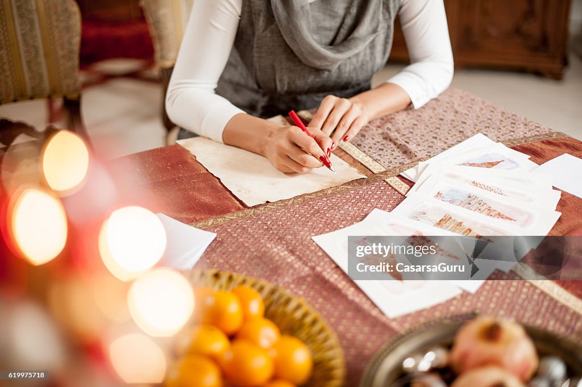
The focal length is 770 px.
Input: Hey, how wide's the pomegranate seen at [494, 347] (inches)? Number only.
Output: 3.8
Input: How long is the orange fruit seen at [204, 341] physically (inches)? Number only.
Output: 2.3
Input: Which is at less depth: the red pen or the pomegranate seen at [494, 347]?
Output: pomegranate
